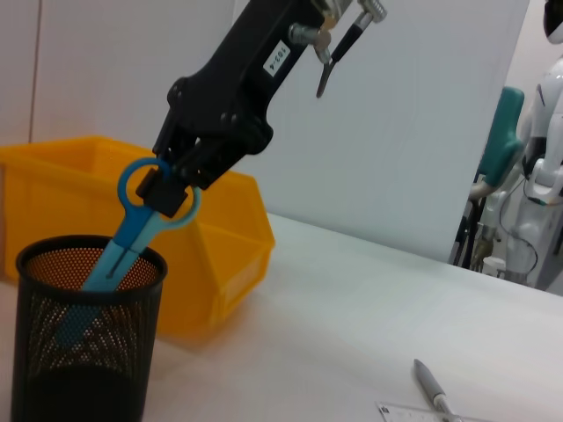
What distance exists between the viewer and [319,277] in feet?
2.053

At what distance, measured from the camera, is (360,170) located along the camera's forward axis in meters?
0.801

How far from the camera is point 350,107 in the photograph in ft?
2.580

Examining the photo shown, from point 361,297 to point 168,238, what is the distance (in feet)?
0.860

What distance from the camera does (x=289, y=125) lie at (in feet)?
2.707

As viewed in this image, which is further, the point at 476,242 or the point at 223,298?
the point at 476,242

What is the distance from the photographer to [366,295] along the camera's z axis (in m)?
0.601

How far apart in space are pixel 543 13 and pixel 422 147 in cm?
166.6

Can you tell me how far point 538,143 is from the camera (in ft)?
6.062

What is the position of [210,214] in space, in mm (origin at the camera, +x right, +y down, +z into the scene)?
(-65, 1, 538)

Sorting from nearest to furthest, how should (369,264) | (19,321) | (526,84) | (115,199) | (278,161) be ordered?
(19,321) < (115,199) < (369,264) < (278,161) < (526,84)

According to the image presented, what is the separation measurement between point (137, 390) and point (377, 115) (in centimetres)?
56.3

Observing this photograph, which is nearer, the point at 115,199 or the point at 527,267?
the point at 115,199

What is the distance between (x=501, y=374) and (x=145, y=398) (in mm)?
324

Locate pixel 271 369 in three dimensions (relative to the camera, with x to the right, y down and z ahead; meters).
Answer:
(-0.003, 0.124, 0.425)

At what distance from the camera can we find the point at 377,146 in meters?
0.784

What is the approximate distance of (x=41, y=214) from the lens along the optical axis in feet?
1.470

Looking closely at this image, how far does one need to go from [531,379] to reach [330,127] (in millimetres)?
444

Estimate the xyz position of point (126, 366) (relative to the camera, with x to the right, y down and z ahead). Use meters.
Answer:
(-0.086, 0.088, 0.310)

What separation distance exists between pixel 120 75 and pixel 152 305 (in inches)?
14.24

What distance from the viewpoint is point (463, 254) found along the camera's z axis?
7.111ft

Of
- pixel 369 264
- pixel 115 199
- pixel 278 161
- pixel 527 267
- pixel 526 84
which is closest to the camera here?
pixel 115 199

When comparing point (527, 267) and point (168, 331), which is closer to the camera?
point (168, 331)
